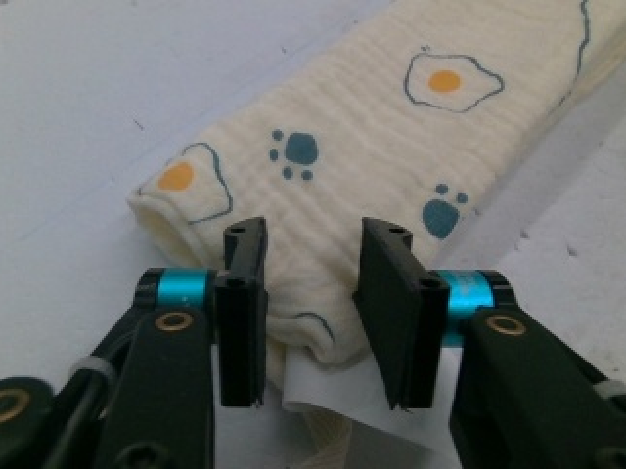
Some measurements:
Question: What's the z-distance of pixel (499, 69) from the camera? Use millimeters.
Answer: 130mm or so.

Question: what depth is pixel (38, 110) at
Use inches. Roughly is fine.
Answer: Maybe 6in.

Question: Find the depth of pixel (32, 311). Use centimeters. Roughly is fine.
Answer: Maybe 11cm.

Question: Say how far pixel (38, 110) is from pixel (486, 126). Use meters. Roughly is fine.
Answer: It comes to 0.15m.

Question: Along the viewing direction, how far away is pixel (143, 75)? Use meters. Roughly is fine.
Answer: It's roughly 0.16m from the lens.

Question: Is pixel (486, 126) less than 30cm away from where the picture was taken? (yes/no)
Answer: Yes

